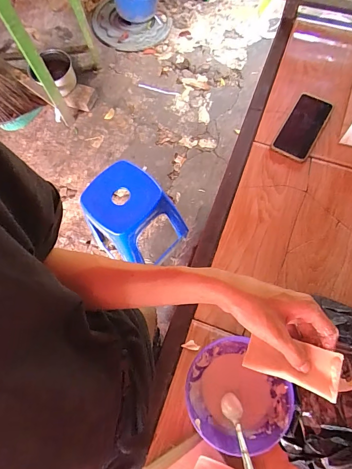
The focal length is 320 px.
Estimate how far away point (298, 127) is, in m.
0.707
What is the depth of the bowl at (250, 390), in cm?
49.3
